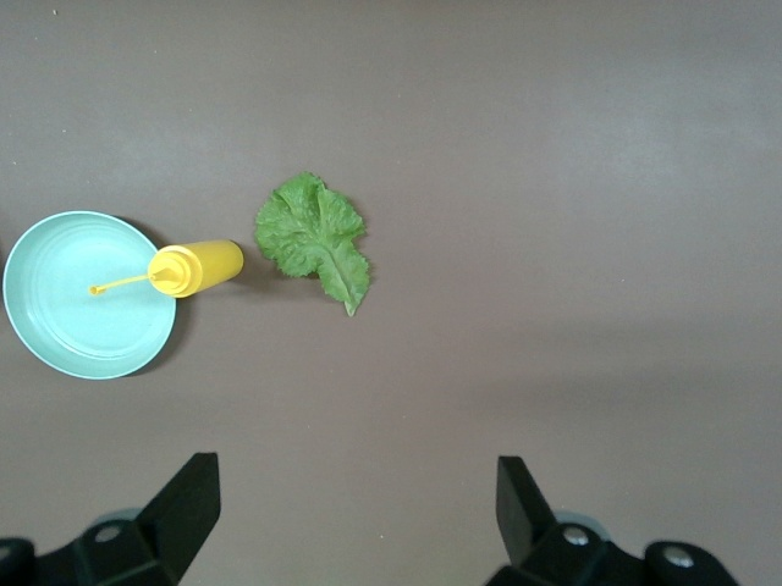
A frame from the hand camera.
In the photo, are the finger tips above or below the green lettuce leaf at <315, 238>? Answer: In the photo, the finger tips are below the green lettuce leaf at <315, 238>.
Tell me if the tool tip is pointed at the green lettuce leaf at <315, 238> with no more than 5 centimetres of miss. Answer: Nope
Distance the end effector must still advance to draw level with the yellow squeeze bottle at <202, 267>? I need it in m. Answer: The fingertips would draw level with the yellow squeeze bottle at <202, 267> after a forward move of 0.277 metres.
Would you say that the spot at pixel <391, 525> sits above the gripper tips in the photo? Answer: Nope.
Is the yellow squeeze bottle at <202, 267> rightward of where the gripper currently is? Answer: Nope
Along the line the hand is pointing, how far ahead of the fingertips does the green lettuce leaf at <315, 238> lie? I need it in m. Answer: The forward distance from the fingertips along the gripper's pointing direction to the green lettuce leaf at <315, 238> is 0.395 metres.
